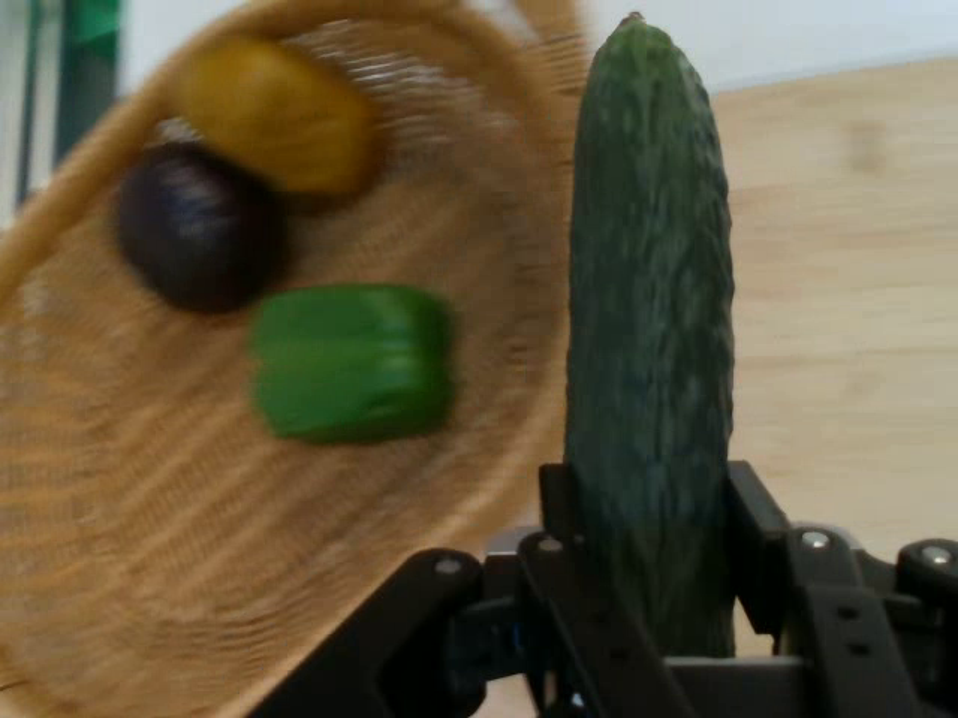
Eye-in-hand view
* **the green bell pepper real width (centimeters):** 8.1
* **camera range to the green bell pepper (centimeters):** 36.4
